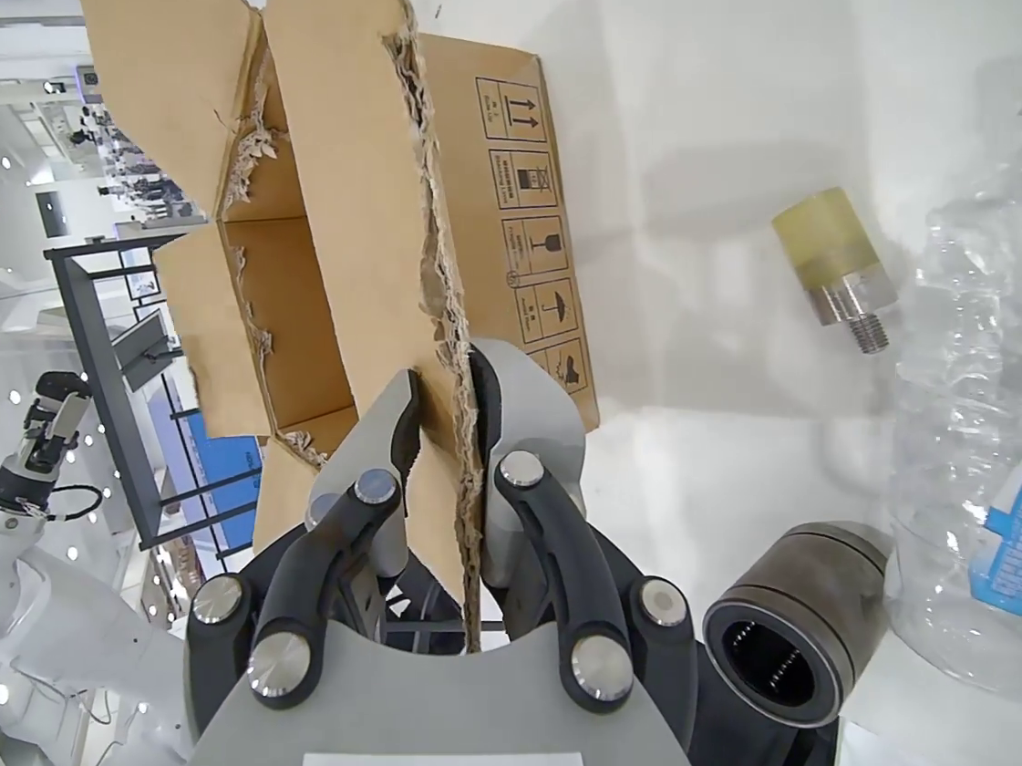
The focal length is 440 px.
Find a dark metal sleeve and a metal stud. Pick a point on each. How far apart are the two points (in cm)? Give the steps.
Dark metal sleeve: at (791, 619), depth ≈ 14.5 cm
Metal stud: at (831, 263), depth ≈ 15.2 cm
Offset in the image plane ≈ 13.0 cm
Depth offset = 15.2 - 14.5 = 0.7 cm
Straight-line distance = sqrt(offset in the image plane^2 + depth offset^2) = sqrt(13.0^2 + 0.7^2) = 13.0 cm
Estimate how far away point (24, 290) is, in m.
4.79
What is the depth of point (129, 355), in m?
1.84
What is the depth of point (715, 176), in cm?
19.0
